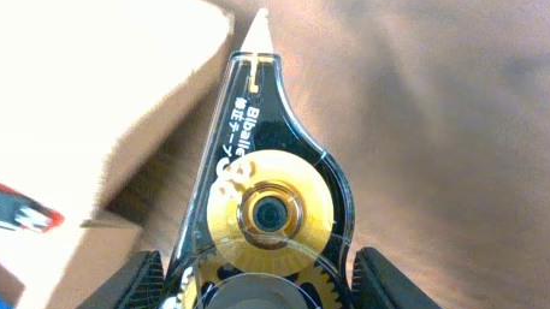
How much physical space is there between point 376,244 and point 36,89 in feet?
0.719

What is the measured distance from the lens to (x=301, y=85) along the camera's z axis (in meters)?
0.275

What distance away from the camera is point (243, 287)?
0.080m

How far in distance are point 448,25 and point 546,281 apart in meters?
0.189

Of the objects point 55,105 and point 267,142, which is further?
point 55,105

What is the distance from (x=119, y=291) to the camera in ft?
0.225

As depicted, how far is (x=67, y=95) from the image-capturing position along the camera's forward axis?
20.0cm

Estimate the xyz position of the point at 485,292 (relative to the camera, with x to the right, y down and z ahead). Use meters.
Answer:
(0.135, 0.089, 0.258)

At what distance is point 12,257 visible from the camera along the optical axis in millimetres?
235

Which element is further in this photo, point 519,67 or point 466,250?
point 519,67

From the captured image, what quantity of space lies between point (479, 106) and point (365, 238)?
12.8 centimetres

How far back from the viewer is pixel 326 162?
8.8 centimetres

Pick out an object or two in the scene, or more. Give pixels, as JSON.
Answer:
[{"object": "black-and-clear correction tape dispenser", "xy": [259, 204]}]

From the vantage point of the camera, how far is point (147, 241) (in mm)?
247

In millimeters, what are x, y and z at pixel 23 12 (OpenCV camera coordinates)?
(-164, -92, 242)

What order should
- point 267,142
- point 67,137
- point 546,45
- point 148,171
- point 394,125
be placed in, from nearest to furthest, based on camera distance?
point 267,142 < point 67,137 < point 148,171 < point 394,125 < point 546,45

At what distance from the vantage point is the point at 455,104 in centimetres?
28.2
